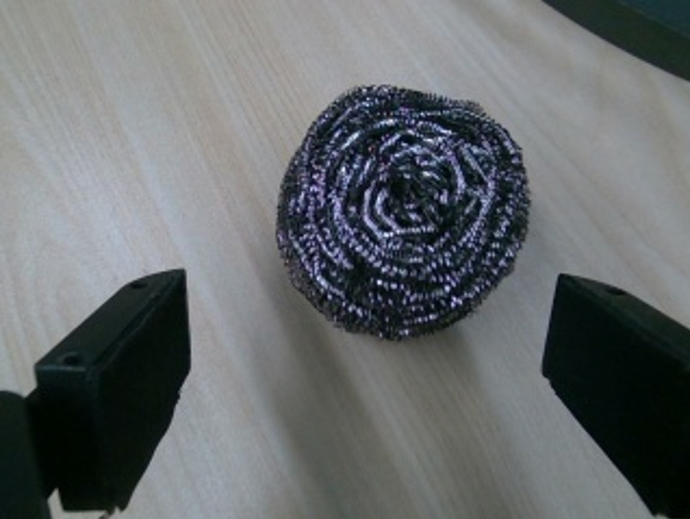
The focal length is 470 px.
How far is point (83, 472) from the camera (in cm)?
6.4
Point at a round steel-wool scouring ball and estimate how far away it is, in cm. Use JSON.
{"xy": [402, 218], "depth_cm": 10.1}
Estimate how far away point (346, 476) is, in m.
0.127
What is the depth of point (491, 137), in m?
0.105
